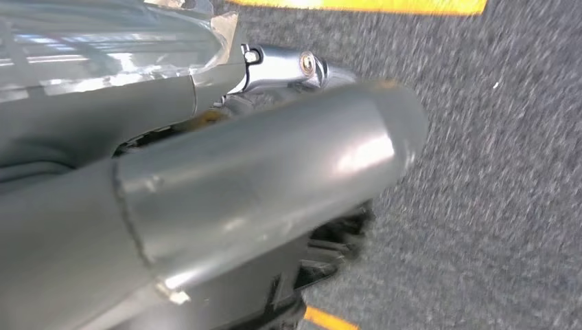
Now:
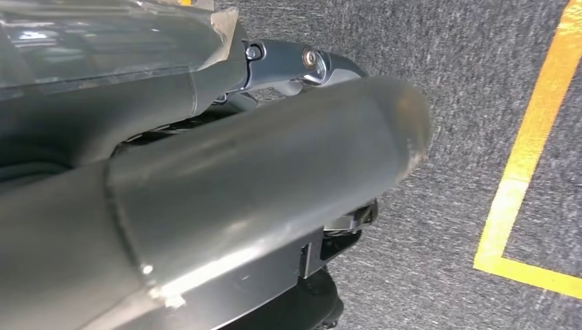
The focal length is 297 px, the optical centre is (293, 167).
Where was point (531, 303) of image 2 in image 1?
out of view
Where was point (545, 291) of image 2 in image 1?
out of view
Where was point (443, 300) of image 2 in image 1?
out of view
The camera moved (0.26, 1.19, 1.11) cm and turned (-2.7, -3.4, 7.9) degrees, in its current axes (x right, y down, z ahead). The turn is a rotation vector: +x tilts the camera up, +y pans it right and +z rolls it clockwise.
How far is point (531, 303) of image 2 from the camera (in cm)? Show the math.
In image 1: out of view, so can't triangulate
Depth ≈ 40.6 cm
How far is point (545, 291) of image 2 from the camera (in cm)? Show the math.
In image 1: out of view, so can't triangulate
Depth ≈ 39.4 cm
